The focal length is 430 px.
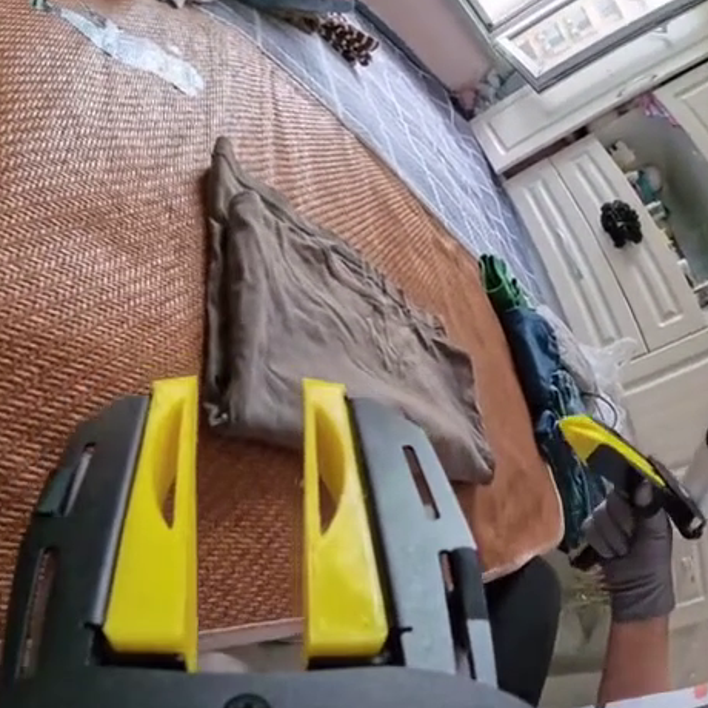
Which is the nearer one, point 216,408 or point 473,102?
point 216,408

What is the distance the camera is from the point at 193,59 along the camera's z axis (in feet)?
1.595

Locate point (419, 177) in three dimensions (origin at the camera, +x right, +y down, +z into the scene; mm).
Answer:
(208, -516, 1245)

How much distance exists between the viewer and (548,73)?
2.361m

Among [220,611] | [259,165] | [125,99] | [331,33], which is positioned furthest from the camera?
[331,33]

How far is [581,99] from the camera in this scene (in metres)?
2.273

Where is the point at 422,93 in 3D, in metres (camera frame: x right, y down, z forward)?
(0.453, -1.480, 2.275)

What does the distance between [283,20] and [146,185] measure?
909mm

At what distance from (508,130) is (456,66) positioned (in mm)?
600

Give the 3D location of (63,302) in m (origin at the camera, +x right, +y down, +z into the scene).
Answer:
(-0.172, -0.034, 0.220)

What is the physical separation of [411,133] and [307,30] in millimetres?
567

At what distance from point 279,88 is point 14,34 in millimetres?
488

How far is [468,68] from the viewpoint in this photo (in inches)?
106.50

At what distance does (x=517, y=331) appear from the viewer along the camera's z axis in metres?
1.269

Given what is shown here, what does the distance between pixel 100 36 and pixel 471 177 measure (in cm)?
207.3

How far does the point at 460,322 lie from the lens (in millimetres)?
957

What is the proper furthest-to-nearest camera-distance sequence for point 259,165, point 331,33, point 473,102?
point 473,102
point 331,33
point 259,165

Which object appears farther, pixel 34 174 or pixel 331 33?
pixel 331 33

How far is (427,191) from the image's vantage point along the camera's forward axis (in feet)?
4.067

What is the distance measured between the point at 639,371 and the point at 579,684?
1628 mm

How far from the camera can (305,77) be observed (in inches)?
31.91

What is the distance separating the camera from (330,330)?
1.448 feet
